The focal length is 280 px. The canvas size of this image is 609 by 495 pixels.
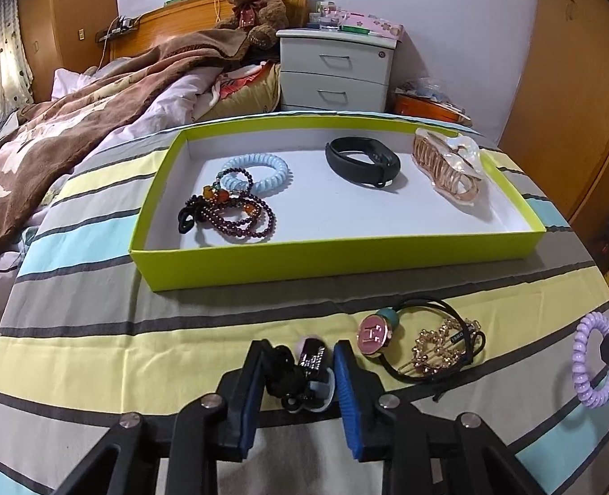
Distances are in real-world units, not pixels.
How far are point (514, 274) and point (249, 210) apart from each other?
0.20 meters

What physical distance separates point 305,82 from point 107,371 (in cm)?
101.5

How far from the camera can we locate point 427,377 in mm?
113

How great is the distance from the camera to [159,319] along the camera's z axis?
0.13 m

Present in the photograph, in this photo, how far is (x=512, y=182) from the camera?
0.26 m

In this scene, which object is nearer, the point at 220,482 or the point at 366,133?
the point at 220,482

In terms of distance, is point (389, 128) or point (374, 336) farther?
point (389, 128)

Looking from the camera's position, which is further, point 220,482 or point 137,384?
point 137,384

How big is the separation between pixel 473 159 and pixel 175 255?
233 millimetres

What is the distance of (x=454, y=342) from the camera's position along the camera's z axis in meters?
0.12

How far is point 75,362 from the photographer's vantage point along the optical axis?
0.10m

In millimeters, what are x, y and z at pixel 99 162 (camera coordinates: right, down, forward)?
(-243, -109, 252)

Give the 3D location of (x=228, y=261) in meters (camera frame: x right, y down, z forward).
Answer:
(-0.036, 0.006, 0.127)

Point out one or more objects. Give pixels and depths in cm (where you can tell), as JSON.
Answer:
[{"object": "pale blue spiral hair tie", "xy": [258, 171]}, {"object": "black wristband", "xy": [363, 161]}, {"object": "round pink-and-gold charm", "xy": [377, 334], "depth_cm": 12.0}, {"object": "gold rhinestone hair clip", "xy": [437, 349], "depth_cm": 12.3}, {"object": "striped bedsheet", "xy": [79, 355], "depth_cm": 10.9}, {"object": "white floor", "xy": [344, 210], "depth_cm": 18.9}]

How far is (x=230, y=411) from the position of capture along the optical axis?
0.227ft

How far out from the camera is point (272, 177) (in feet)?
0.64

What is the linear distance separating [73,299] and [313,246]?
6.27 inches

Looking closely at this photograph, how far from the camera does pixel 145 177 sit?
0.721 feet
